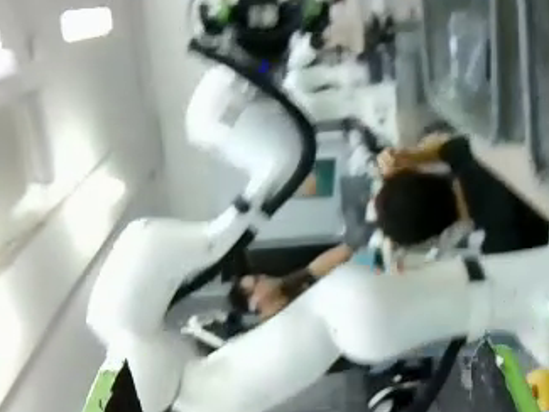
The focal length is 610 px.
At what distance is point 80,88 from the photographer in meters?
3.96

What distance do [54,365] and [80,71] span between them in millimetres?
1962

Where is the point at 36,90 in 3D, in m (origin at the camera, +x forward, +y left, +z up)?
(3.321, 1.365, 0.663)

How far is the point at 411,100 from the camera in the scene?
6.906 ft

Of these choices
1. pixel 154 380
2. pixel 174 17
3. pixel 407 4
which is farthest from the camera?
pixel 174 17

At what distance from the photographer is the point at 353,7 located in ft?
7.05

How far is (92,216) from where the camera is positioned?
3984 mm

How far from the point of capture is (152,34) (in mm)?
5370

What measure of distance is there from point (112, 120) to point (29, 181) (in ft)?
4.85

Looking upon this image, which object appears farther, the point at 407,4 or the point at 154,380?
the point at 407,4

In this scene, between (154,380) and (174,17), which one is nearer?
(154,380)

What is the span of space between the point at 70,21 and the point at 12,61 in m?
0.92

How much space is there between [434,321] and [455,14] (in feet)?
1.32

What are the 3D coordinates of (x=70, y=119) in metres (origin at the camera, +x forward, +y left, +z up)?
(3.762, 1.301, 0.554)

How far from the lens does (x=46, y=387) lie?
3.09 m

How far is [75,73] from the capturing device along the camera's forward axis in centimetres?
391.4

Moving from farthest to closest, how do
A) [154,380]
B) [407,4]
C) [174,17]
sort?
[174,17] > [407,4] > [154,380]

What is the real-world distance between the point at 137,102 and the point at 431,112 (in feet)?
11.58

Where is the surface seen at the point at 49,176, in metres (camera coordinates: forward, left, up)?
(3.423, 1.304, 0.173)

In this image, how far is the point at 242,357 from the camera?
80.9 centimetres

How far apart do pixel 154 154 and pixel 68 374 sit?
268.1 centimetres

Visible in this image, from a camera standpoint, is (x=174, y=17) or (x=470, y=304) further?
(x=174, y=17)

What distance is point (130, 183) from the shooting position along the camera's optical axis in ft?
15.84
